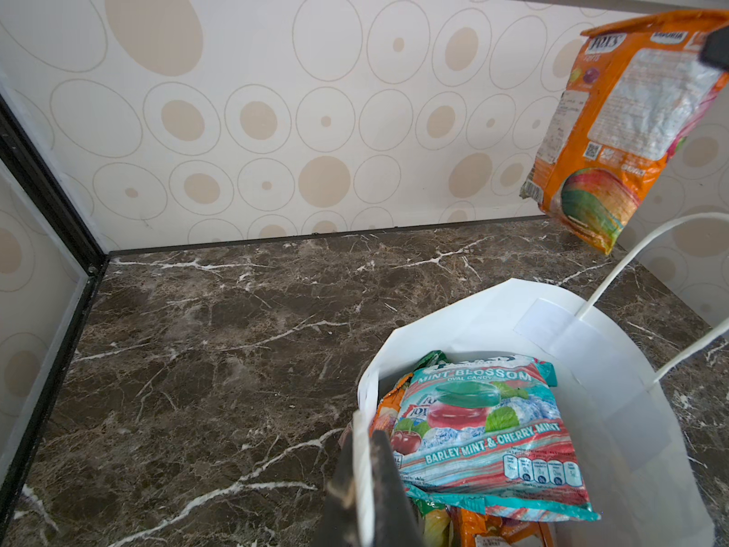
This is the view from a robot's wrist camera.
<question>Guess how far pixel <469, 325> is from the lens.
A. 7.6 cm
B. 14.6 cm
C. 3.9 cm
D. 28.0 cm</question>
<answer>D. 28.0 cm</answer>
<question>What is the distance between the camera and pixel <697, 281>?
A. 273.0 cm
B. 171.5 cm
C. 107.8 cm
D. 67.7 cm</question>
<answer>D. 67.7 cm</answer>
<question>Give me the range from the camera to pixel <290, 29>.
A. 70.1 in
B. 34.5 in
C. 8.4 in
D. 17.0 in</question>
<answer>D. 17.0 in</answer>
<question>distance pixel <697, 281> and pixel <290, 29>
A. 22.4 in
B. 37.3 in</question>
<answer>B. 37.3 in</answer>
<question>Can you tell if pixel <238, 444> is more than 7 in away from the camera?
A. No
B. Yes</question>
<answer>B. Yes</answer>
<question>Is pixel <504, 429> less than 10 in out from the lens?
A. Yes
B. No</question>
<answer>A. Yes</answer>
